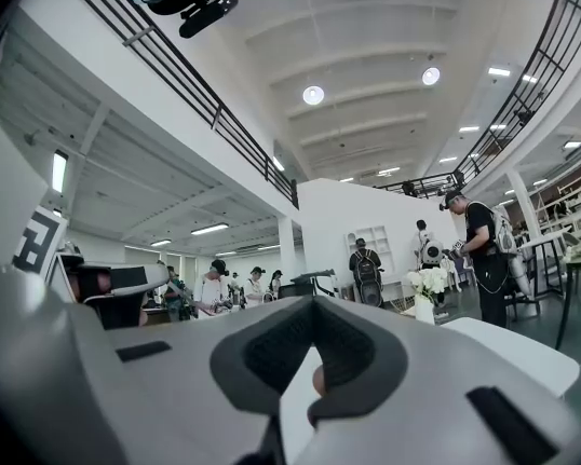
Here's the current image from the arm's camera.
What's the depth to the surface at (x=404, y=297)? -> 3.00 m
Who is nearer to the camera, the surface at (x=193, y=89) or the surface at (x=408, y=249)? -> the surface at (x=193, y=89)
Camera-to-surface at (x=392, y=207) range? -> 3.78 m
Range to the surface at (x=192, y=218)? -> 4.08 m
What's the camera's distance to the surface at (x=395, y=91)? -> 3.90 m
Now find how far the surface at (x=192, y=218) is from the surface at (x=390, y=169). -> 9.98 m
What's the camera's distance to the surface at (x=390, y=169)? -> 8.13 m
